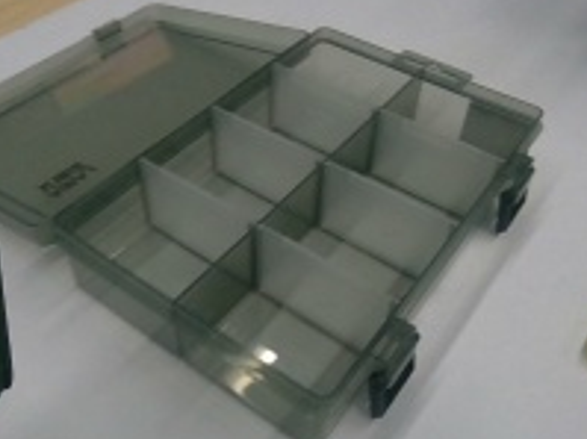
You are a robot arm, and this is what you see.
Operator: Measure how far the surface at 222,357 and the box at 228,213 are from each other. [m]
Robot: 0.067
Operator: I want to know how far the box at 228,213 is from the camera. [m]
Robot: 0.263
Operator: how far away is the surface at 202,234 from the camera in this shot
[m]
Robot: 0.282
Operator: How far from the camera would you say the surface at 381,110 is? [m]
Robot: 0.309
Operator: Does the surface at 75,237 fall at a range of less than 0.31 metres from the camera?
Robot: Yes
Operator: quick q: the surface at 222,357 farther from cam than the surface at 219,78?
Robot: No
